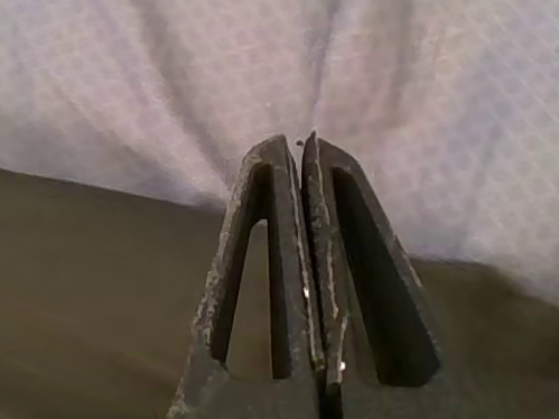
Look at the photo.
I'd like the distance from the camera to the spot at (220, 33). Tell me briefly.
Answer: About 292 mm from the camera.
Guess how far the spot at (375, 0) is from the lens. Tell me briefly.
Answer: Its depth is about 278 mm.
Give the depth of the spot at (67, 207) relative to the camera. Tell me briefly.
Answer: Estimated at 271 mm.
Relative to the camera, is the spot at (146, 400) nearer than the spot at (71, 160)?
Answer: Yes.
